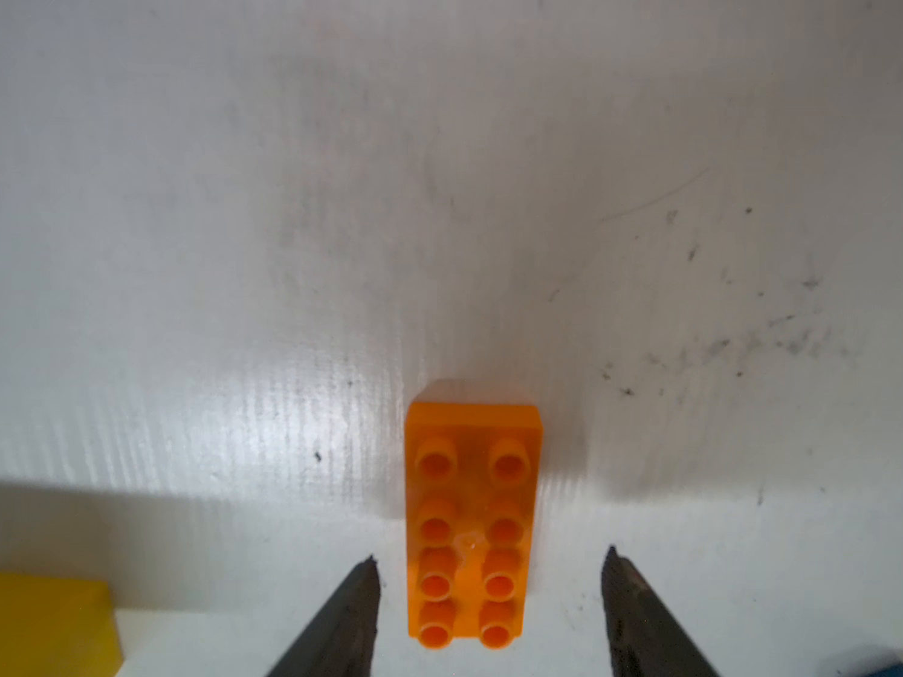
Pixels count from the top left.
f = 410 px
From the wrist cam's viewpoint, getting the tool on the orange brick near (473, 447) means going up.
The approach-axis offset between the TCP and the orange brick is 1.1 centimeters.
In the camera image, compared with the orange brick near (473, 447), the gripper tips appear lower.
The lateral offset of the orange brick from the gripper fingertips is 0.2 centimeters to the left.
